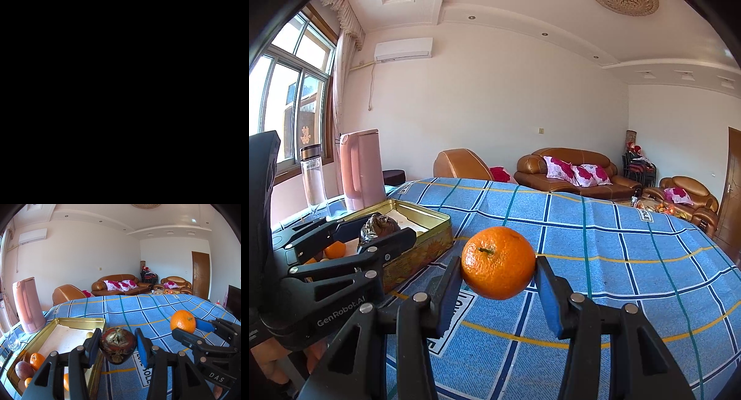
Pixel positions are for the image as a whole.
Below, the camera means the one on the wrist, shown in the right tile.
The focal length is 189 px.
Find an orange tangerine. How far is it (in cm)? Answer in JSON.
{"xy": [498, 263], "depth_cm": 9.9}
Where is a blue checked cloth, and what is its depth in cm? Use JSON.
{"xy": [602, 246], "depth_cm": 29.1}
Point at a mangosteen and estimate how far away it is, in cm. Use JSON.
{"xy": [379, 229], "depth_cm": 13.1}
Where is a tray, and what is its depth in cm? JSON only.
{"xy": [421, 211], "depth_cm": 35.0}
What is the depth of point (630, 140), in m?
3.29
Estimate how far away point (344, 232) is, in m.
0.13
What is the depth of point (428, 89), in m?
1.99
